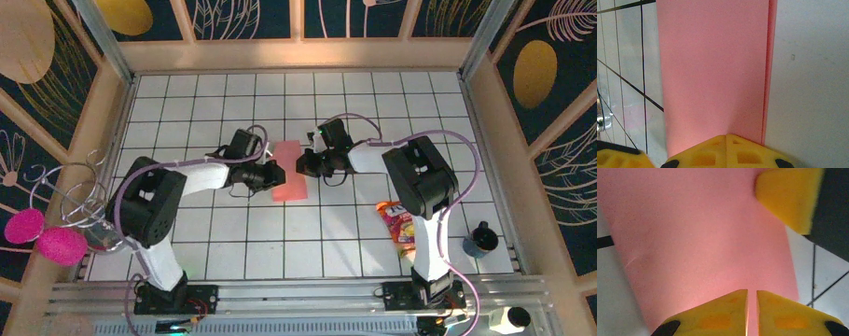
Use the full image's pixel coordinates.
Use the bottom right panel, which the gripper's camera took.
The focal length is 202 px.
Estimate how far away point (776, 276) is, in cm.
14.6
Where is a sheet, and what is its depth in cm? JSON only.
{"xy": [689, 204], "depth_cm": 9.3}
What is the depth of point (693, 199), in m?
0.094
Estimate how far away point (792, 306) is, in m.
0.073
